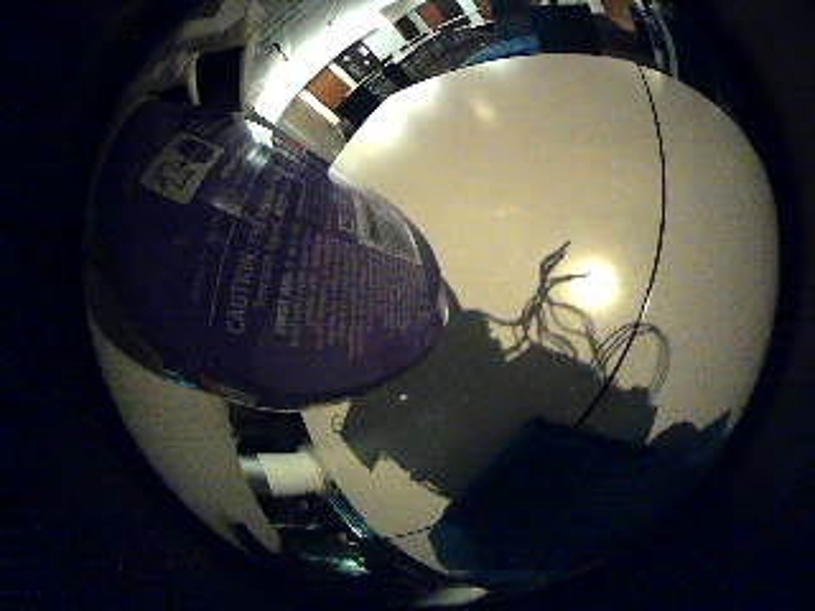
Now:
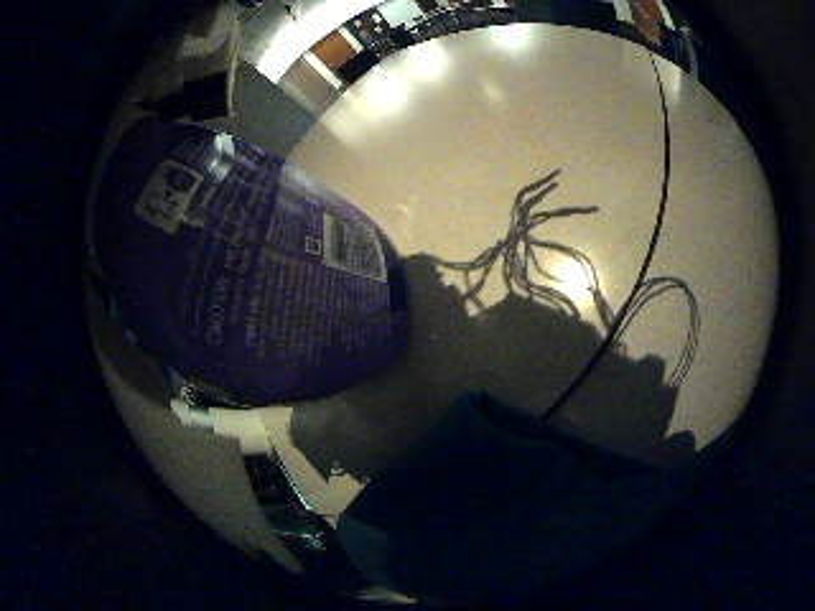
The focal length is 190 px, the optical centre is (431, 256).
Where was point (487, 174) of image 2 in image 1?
[513, 246]
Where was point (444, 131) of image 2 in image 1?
[468, 199]
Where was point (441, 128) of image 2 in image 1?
[465, 196]
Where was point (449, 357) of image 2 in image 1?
[502, 387]
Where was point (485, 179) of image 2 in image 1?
[512, 251]
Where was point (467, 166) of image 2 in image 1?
[495, 239]
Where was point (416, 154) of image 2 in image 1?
[448, 222]
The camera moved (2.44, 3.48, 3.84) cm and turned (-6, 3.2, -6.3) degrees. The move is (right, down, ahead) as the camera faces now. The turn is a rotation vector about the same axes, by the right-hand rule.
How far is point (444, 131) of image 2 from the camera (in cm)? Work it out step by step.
Same point in image 1: (468, 199)
Lens distortion: too large to triangulate
Depth ≈ 14.6 cm
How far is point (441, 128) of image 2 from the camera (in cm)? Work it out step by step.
Same point in image 1: (465, 196)
Lens distortion: too large to triangulate
Depth ≈ 15.0 cm
